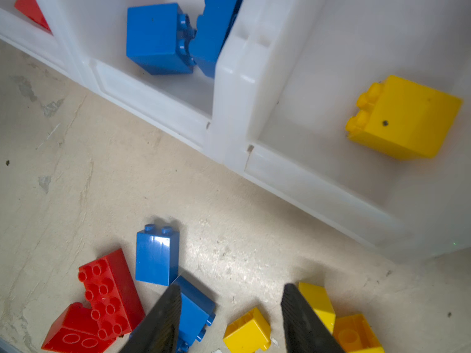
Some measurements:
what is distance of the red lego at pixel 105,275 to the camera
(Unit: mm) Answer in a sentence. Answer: The estimated depth of the red lego at pixel 105,275 from the camera is 181 mm.
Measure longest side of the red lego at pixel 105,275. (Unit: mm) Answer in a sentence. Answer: Lengthwise, the red lego at pixel 105,275 comes in at around 64 mm.
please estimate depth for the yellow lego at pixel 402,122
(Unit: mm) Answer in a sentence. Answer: The yellow lego at pixel 402,122 has a depth from the camera of 116 mm.
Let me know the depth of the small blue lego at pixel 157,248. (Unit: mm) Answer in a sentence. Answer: The scene depth at the small blue lego at pixel 157,248 is 173 mm.
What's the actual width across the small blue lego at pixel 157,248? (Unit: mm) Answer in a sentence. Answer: For the small blue lego at pixel 157,248, the width is 35 mm.
